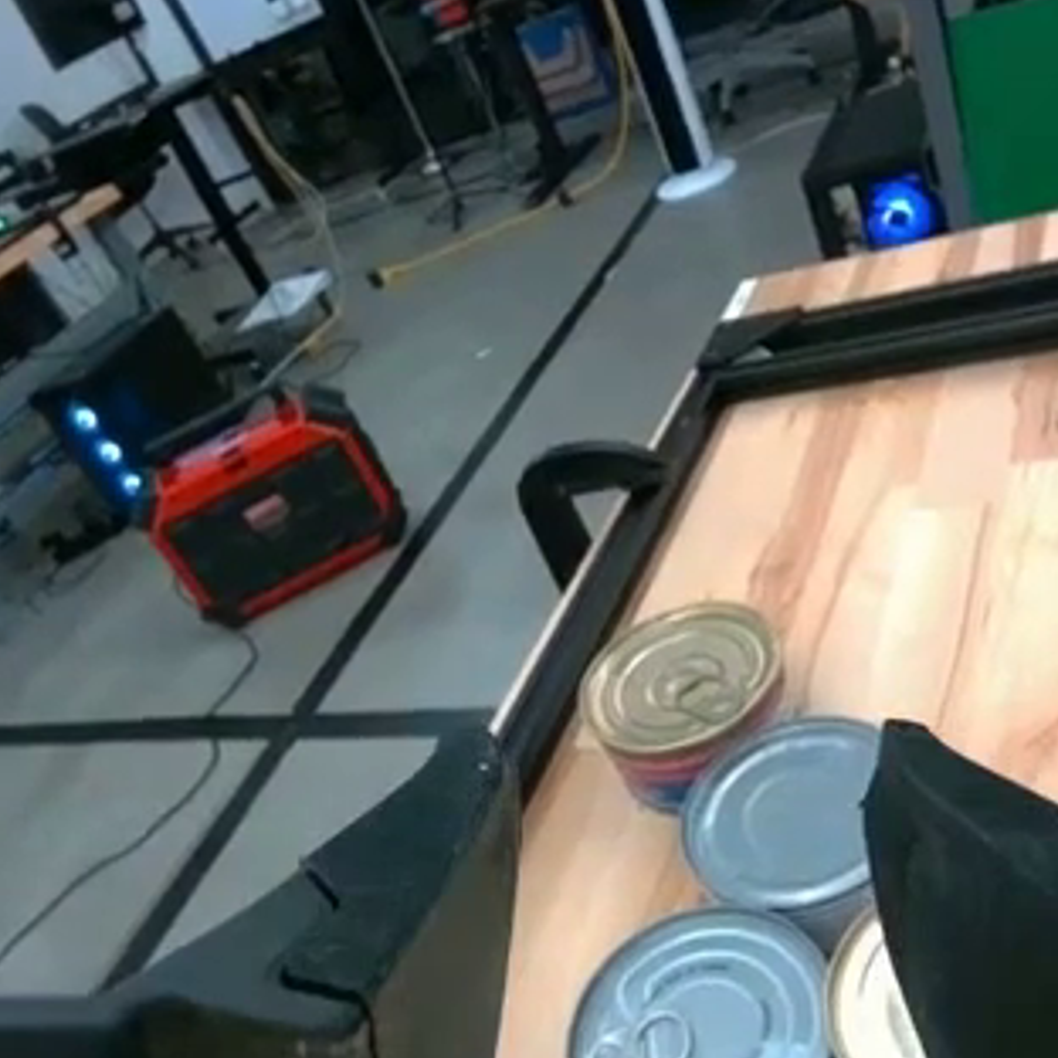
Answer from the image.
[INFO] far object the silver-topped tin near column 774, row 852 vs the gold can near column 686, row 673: the gold can
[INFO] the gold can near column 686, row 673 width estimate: 8 centimetres
